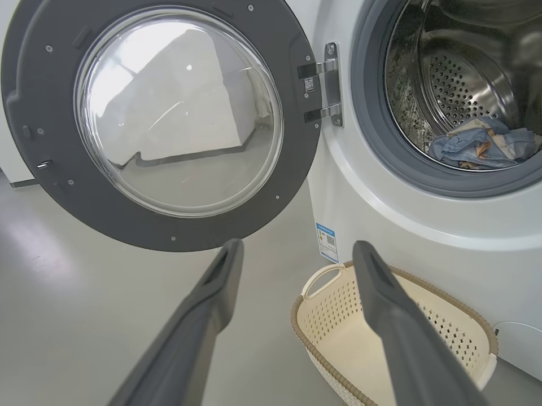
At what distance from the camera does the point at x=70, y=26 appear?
33 cm
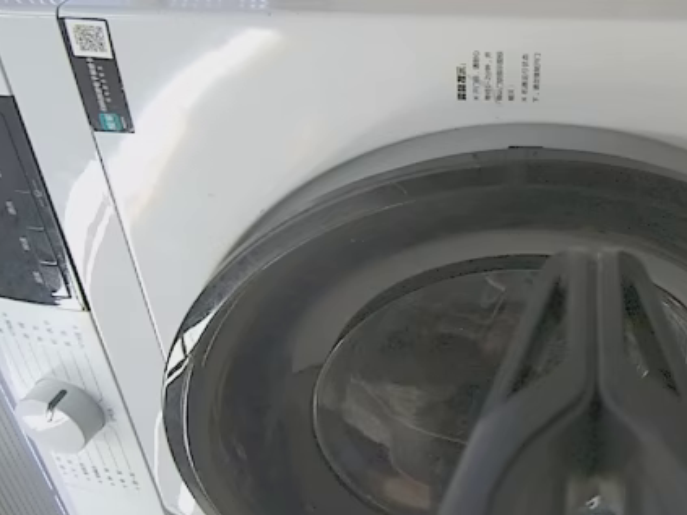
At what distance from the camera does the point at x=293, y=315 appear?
50 cm
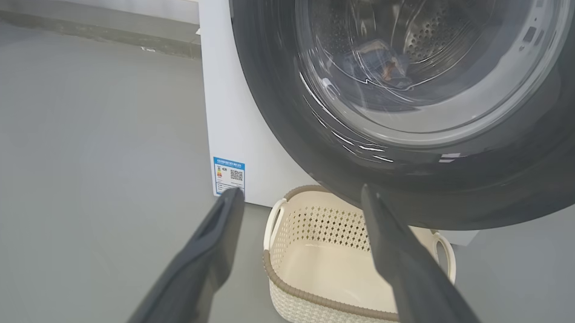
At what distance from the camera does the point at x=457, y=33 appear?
38 cm
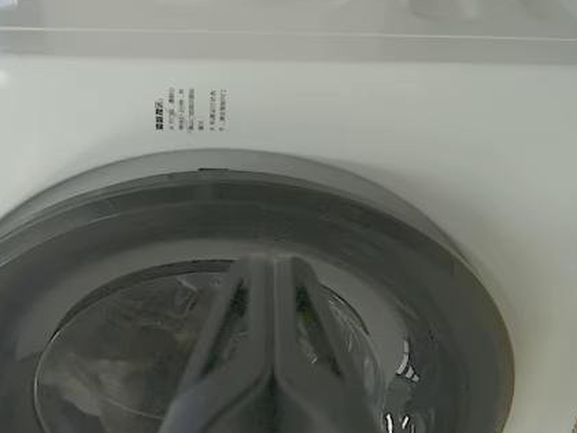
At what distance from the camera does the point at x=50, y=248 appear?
41 cm
